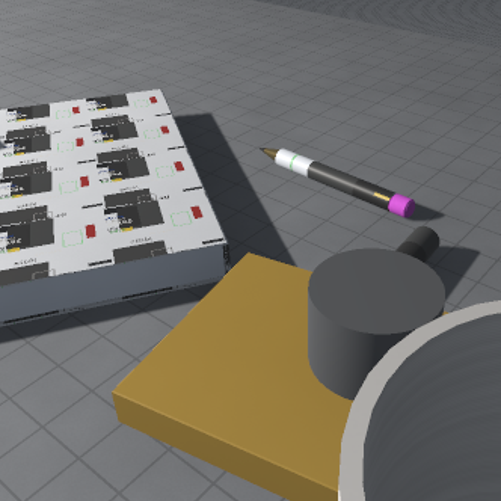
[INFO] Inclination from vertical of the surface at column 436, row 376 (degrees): 0°
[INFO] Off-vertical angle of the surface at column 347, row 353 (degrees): 0°
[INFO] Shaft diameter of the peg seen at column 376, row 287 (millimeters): 47 mm
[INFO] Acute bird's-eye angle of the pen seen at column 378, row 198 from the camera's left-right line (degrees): 45°
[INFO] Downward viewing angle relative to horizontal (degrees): 35°
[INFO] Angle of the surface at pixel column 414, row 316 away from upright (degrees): 90°
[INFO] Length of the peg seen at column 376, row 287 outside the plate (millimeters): 32 mm
